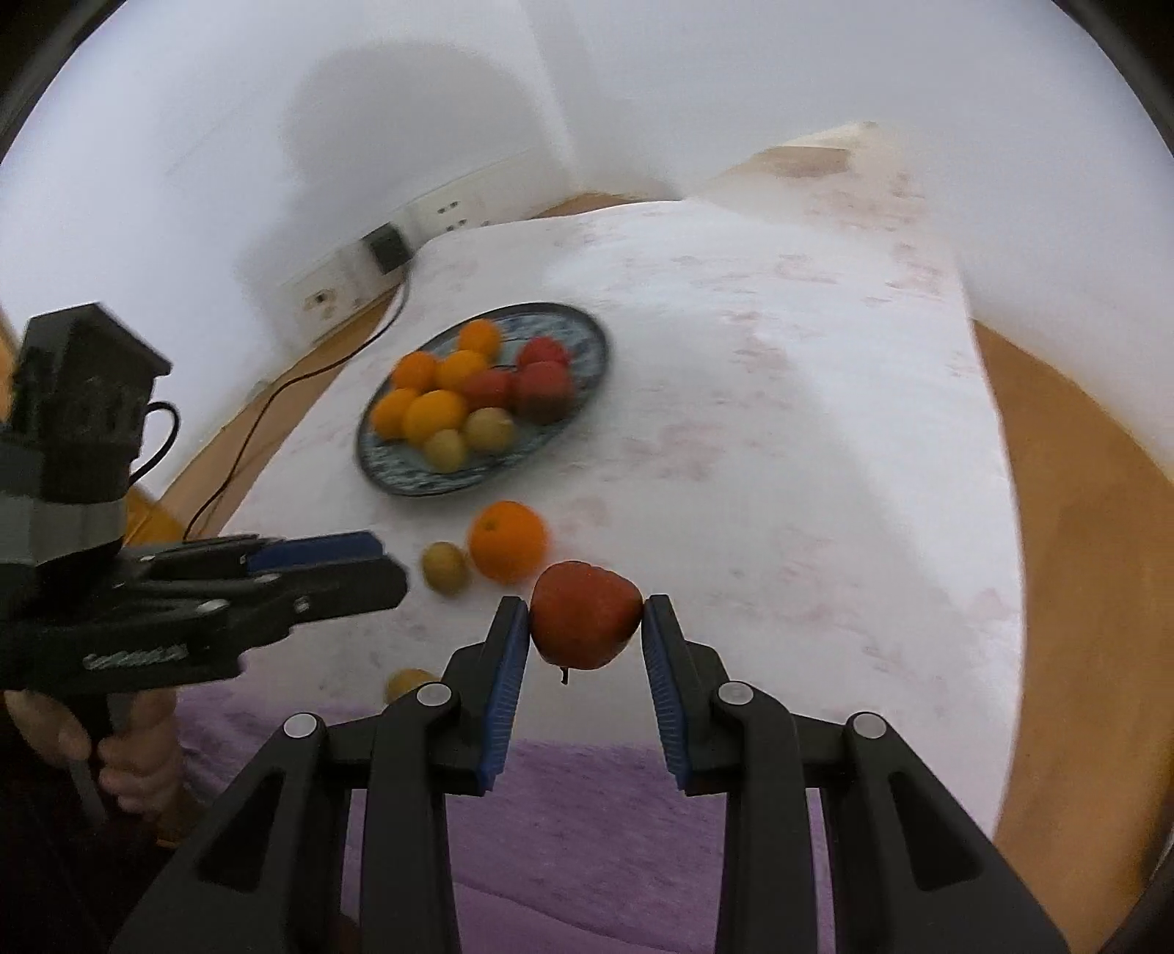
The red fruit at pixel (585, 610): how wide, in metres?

0.028m

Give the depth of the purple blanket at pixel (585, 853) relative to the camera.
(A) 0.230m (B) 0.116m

B

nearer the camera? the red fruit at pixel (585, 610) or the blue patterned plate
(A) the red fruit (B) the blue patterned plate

A

